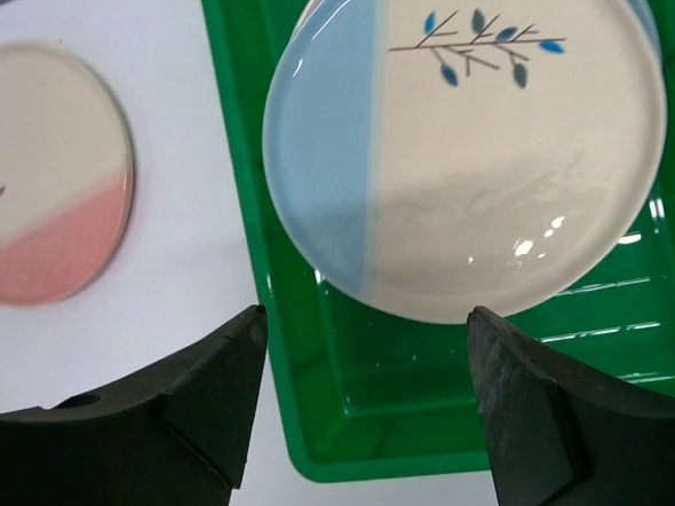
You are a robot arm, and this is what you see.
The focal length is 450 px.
The distance separating the pink segment at (x=71, y=243) from the fingertips is 306 millimetres.
The forward distance from the fingertips along the gripper's pointing direction to the blue segment at (x=323, y=142) is 132 millimetres.
In this image, the blue segment at (x=323, y=142) sits on the gripper's left.
The green plastic bin at (x=343, y=428) lies at roughly 287 millimetres from the camera.
